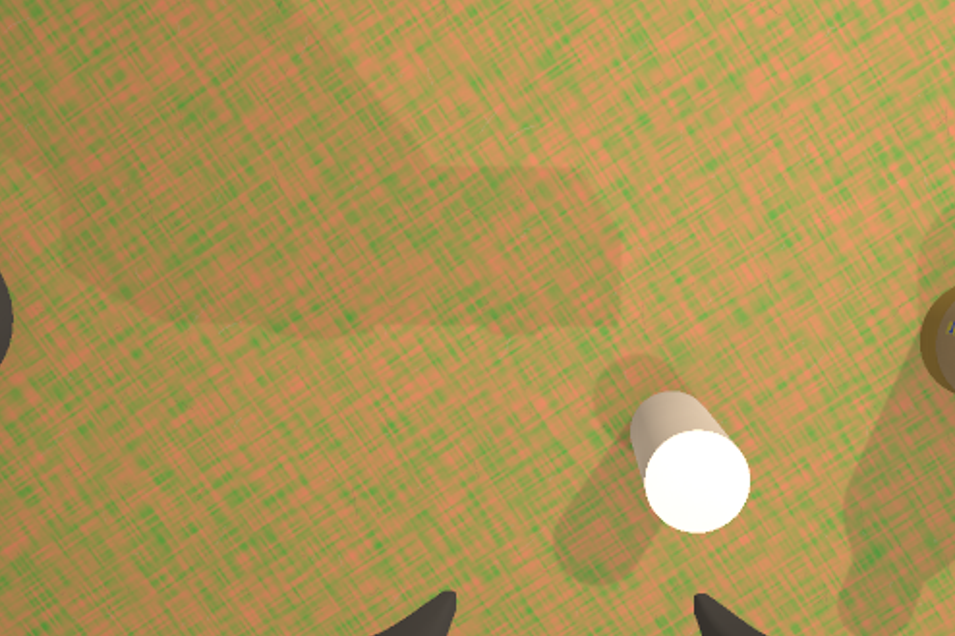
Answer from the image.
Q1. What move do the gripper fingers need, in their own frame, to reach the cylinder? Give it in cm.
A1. Looks like 4.4 cm to the right, 0.5 cm up and 9.8 cm forward.

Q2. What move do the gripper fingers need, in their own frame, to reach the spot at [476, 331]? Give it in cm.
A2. Looks like 5.0 cm to the left, 5.0 cm up and 16.9 cm forward.

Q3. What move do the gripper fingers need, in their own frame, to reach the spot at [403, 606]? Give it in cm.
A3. Looks like 9.0 cm to the left, 9.3 cm down and 17.2 cm forward.

